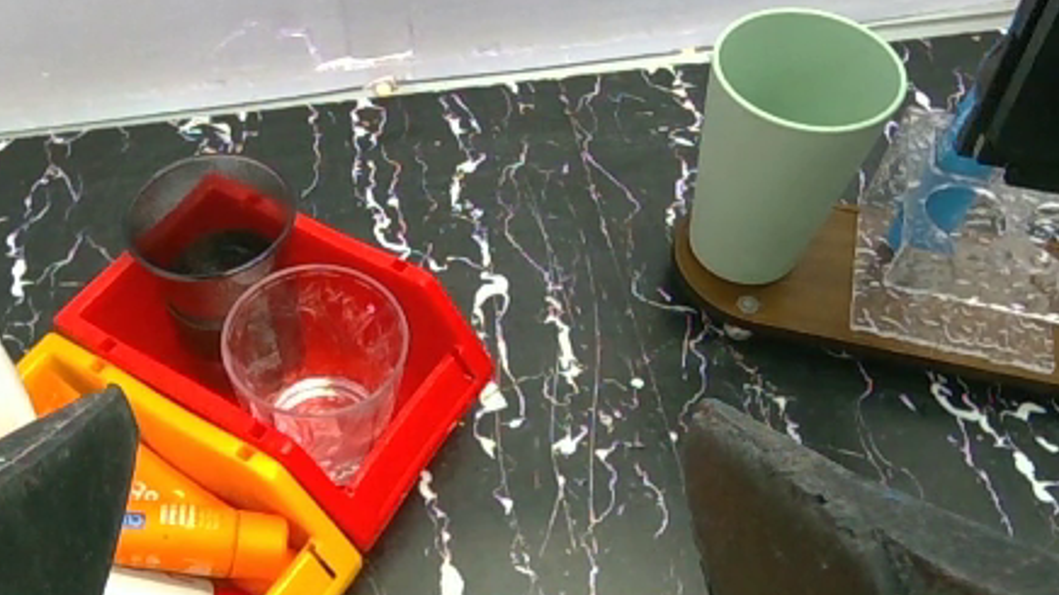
Check whether the width of the green cup at pixel [807, 88] is under 6 centimeters. (Y/N) Answer: N
Longest visible extent of the green cup at pixel [807, 88]? Answer: About 13.8 centimeters
